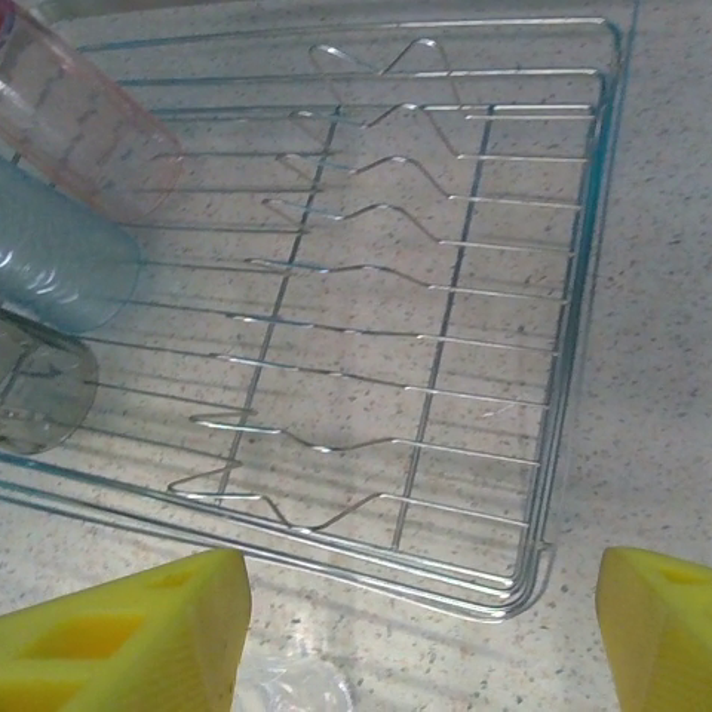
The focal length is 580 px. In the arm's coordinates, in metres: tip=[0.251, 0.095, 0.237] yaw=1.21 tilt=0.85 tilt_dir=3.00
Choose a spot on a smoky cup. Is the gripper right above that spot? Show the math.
Smoky cup: at (17, 387)
Going straight down, the gripper lands at: (529, 582)
Error right in the image: about -0.301 m
Error up in the image: about 0.115 m
Image right, in the arm's axes = (cos(yaw), sin(yaw)) = (cos(1.21), sin(1.21)) = (0.353, 0.936)
Image up, in the arm's axes = (-sin(yaw), cos(yaw)) = (-0.936, 0.353)
Move = error right * image right + error up * image up = -0.301 * (0.353, 0.936) + 0.115 * (-0.936, 0.353) = (-0.214, -0.241) m
Goal = tip + move = (0.251, 0.095) + (-0.214, -0.241) = (0.037, -0.146) m
Distance to move = sqrt((-0.214)^2 + (-0.241)^2) = 0.322 m
Lined up (within 0.02 m)? 0.322 >= 0.02, so no
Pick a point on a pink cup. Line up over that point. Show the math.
Pink cup: at (48, 97)
Going straight down, the gripper lands at: (529, 582)
Error right in the image: about -0.245 m
Error up in the image: about 0.264 m
Image right, in the arm's axes = (cos(yaw), sin(yaw)) = (cos(1.21), sin(1.21)) = (0.353, 0.936)
Image up, in the arm's axes = (-sin(yaw), cos(yaw)) = (-0.936, 0.353)
Move = error right * image right + error up * image up = -0.245 * (0.353, 0.936) + 0.264 * (-0.936, 0.353) = (-0.334, -0.136) m
Goal = tip + move = (0.251, 0.095) + (-0.334, -0.136) = (-0.083, -0.041) m
Distance to move = sqrt((-0.334)^2 + (-0.136)^2) = 0.361 m
Lined up already (within 0.02 m)? 0.361 >= 0.02, so no
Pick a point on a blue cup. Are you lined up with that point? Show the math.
Blue cup: at (33, 245)
Going straight down, the gripper lands at: (529, 582)
Error right in the image: about -0.262 m
Error up in the image: about 0.183 m
Image right, in the arm's axes = (cos(yaw), sin(yaw)) = (cos(1.21), sin(1.21)) = (0.353, 0.936)
Image up, in the arm's axes = (-sin(yaw), cos(yaw)) = (-0.936, 0.353)
Move = error right * image right + error up * image up = -0.262 * (0.353, 0.936) + 0.183 * (-0.936, 0.353) = (-0.264, -0.181) m
Goal = tip + move = (0.251, 0.095) + (-0.264, -0.181) = (-0.013, -0.086) m
Distance to move = sqrt((-0.264)^2 + (-0.181)^2) = 0.320 m
Lined up (within 0.02 m)? 0.320 >= 0.02, so no
